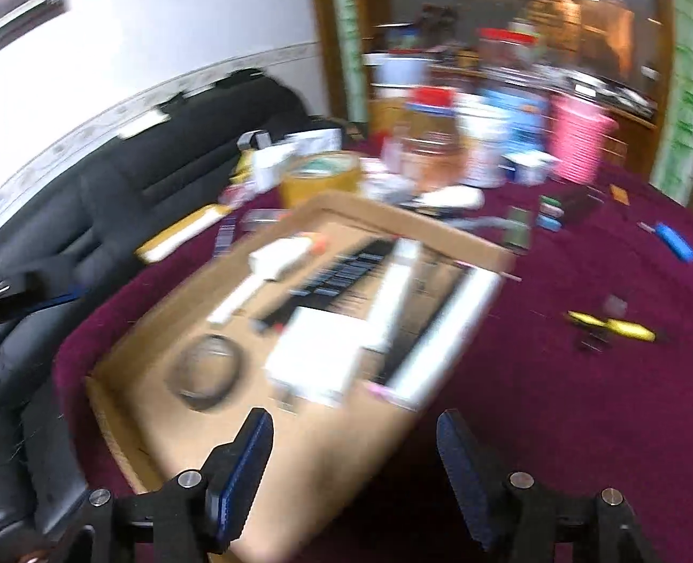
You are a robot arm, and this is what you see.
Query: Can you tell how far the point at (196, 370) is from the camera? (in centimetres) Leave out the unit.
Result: 23.5
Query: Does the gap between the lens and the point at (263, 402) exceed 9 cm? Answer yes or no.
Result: Yes.
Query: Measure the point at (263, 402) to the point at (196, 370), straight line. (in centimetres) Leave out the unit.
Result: 7.0
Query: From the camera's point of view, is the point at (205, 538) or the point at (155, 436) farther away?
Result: point at (155, 436)
